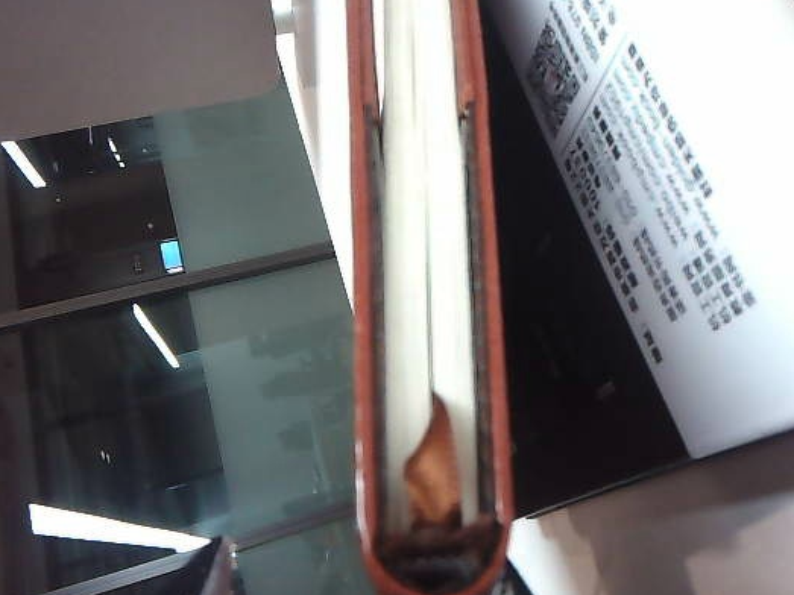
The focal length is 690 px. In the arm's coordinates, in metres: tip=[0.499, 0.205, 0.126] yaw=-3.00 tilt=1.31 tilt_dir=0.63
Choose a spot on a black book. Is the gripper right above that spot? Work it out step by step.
Black book: at (591, 368)
Spot straight below the gripper: (752, 427)
Error right in the image ≈ -0.030 m
Error up in the image ≈ -0.040 m (measured in the arm's xy plane; from this camera angle, the point appears above the landing spot)
Image right, in the arm's axes = (cos(yaw), sin(yaw)) = (cos(-3.00), sin(-3.00)) = (-0.990, -0.141)
Image up, in the arm's axes = (-sin(yaw), cos(yaw)) = (0.141, -0.990)
Move = error right × image right + error up × image up = -0.030 × (-0.990, -0.141) + (-0.040) × (0.141, -0.990) = (0.024, 0.044) m
Goal = tip + move = (0.499, 0.205) + (0.024, 0.044) = (0.523, 0.249) m
Distance to move = √(0.024² + 0.044²) = 0.050 m
Lined up (within 0.02 m)? 0.050 ≥ 0.02, so no
